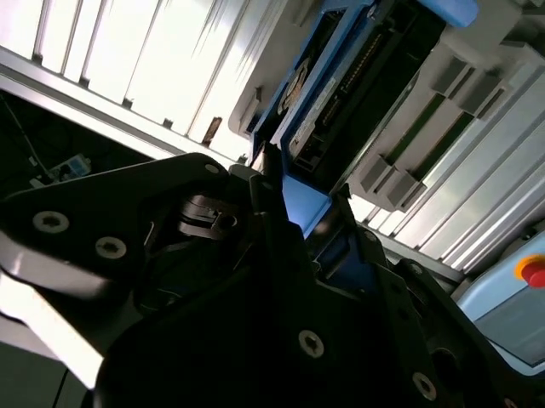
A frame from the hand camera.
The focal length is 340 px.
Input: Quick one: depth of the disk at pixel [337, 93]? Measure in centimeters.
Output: It's about 12.7 centimeters away.
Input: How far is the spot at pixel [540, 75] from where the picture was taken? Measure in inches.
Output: Somewhere near 12.2 inches.
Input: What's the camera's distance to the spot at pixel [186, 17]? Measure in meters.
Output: Roughly 0.276 meters.
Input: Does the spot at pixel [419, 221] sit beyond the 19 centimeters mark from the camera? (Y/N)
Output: Y
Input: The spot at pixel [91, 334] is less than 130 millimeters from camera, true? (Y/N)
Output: Y
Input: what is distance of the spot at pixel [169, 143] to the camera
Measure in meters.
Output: Maybe 0.331 meters.
